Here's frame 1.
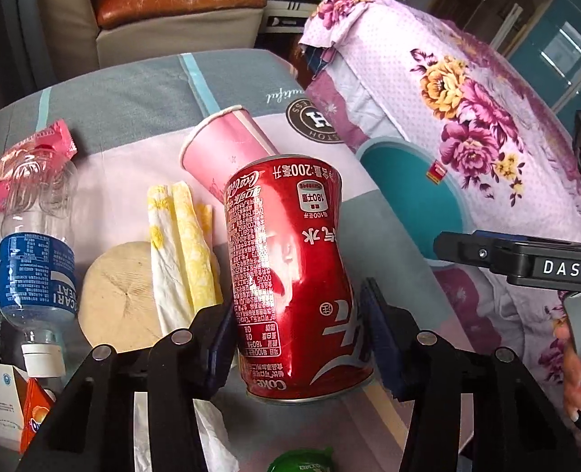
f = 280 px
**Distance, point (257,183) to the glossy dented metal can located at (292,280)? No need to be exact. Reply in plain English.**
The distance is about 4cm.

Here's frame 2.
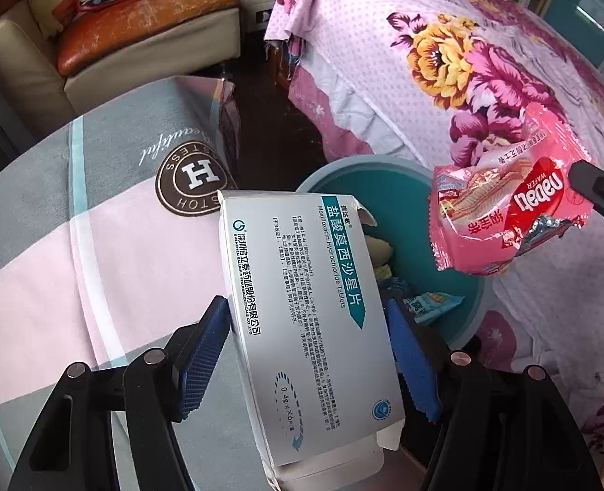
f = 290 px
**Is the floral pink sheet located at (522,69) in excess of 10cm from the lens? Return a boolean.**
True

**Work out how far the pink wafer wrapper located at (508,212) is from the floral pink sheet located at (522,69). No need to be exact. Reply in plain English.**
I'd say 31cm.

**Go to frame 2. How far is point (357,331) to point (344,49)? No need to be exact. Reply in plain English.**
That's roughly 46cm.

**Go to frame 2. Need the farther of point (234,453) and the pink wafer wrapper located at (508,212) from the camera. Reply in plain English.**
It would be point (234,453).

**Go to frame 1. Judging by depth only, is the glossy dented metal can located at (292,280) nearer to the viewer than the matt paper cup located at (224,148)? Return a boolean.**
True

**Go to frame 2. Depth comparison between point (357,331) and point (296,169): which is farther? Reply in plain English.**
Point (296,169), by depth.

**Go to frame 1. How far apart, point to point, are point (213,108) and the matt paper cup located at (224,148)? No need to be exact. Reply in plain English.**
Roughly 13cm.

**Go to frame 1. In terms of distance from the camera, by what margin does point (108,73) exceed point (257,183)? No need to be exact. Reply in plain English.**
That's about 15cm.

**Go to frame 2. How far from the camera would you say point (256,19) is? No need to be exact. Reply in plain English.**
That's 96cm.

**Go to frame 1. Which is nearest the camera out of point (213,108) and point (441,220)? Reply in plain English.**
Point (213,108), it seems.

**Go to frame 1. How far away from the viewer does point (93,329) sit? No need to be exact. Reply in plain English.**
That's 14cm.

